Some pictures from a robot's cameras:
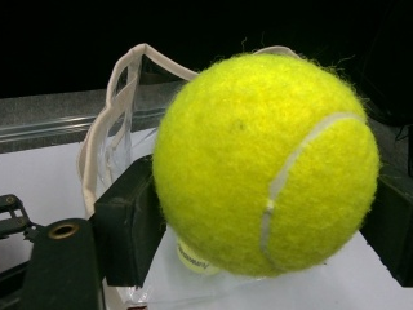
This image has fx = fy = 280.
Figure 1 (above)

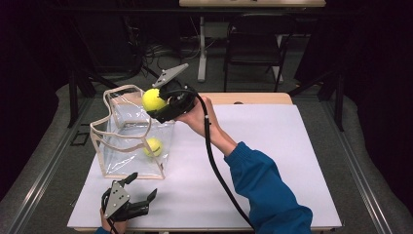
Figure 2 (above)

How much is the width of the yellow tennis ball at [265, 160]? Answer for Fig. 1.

About 1.9 in

